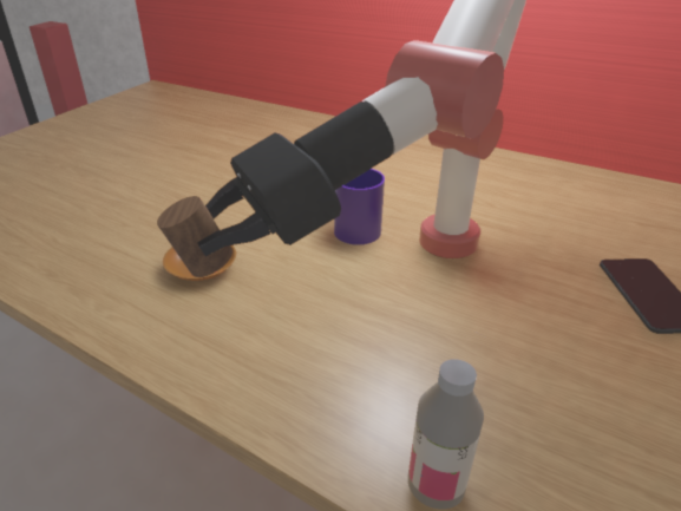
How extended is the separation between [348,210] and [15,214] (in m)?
0.649

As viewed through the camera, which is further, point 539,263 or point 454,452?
point 539,263

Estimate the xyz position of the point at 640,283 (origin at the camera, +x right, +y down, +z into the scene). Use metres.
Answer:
(0.423, 0.041, 0.833)

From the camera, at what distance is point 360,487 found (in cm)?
55.5

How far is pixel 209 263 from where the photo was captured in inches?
18.20

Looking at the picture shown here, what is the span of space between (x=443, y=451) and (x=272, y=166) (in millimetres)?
289

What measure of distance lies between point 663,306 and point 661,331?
0.054m

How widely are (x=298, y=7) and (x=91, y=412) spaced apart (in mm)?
1309

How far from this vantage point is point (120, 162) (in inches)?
46.99

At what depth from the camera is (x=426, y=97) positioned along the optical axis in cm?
47.8

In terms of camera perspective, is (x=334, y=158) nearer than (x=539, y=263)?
Yes

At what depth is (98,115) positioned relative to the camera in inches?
56.85

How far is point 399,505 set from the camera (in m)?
0.541

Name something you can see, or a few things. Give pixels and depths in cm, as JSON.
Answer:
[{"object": "cylinder", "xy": [189, 231], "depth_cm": 44.2}, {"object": "bottle", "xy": [445, 437], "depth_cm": 48.0}, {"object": "phone", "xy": [654, 296], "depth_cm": 80.9}, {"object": "mug", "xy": [360, 209], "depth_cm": 88.5}]

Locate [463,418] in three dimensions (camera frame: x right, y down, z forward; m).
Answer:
(0.102, 0.138, 0.476)

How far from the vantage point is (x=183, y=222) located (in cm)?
43.6

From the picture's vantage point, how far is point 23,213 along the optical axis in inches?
39.54
